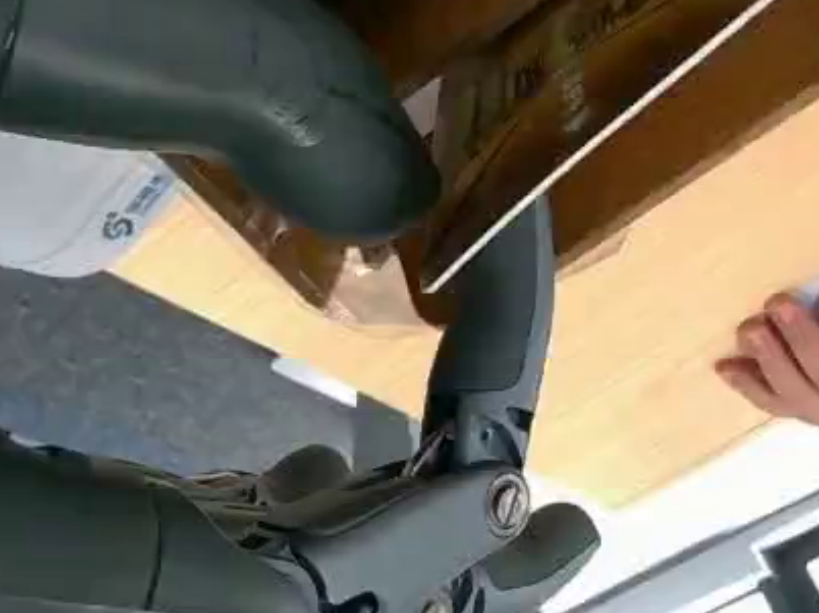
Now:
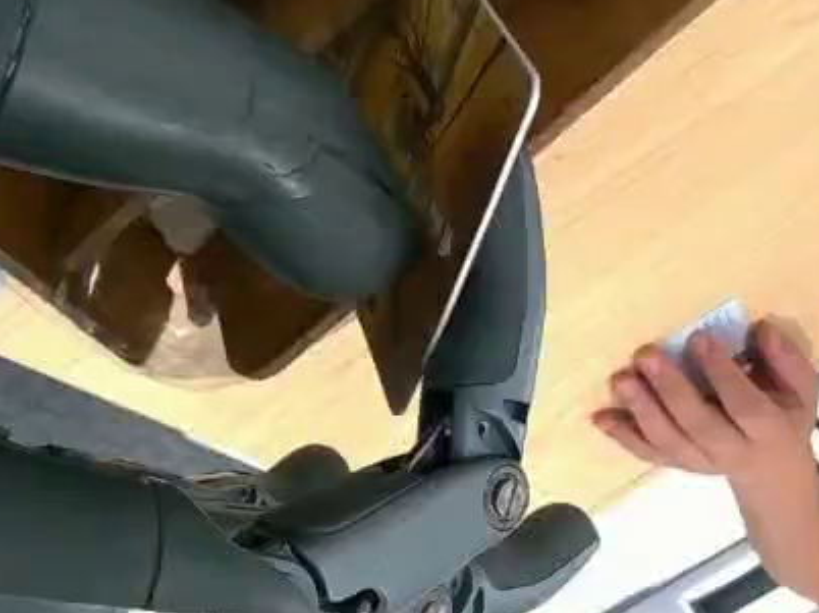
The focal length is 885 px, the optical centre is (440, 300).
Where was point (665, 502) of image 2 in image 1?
[743, 449]
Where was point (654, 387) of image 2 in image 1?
[785, 336]
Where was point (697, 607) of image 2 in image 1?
[770, 555]
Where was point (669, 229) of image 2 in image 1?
out of view
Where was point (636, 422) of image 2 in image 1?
[762, 372]
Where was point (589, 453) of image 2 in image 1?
[704, 404]
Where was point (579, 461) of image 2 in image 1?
[691, 413]
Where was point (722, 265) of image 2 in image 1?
out of view
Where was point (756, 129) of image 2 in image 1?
out of view
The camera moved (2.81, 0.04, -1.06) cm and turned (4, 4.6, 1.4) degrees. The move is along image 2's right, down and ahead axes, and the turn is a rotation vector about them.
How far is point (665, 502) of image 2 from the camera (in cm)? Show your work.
In image 1: (743, 449)
Lens distortion: small
Corrected for the turn = (743, 449) rotated by (-4, -4.6, -1.4) degrees = (673, 502)
Shift in x = 673 - 665 = 8 px, too small to triangulate
Depth by eye: about 268.7 cm
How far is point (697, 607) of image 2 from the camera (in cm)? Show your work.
In image 1: (770, 555)
Lens distortion: small
Corrected for the turn = (770, 555) rotated by (-4, -4.6, -1.4) degrees = (704, 608)
Shift in x = 704 - 697 = 7 px, too small to triangulate
Depth by eye: about 339.0 cm
